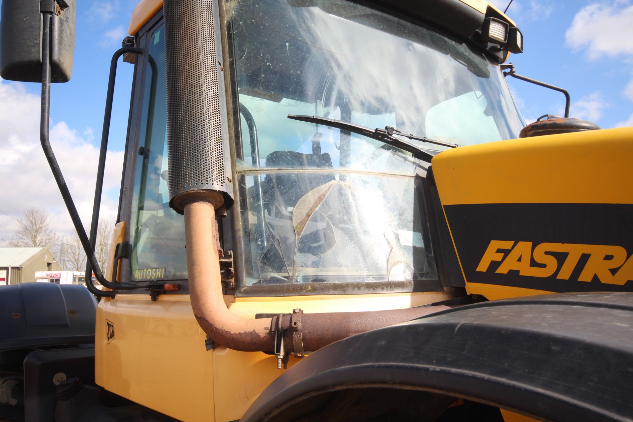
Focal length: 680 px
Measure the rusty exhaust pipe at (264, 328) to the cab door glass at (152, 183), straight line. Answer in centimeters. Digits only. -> 106.9
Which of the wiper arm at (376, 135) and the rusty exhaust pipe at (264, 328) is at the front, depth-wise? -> rusty exhaust pipe
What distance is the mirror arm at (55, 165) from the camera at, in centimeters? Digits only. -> 230.1
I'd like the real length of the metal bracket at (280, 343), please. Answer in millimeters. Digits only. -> 147
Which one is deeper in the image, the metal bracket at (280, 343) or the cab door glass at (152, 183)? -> cab door glass
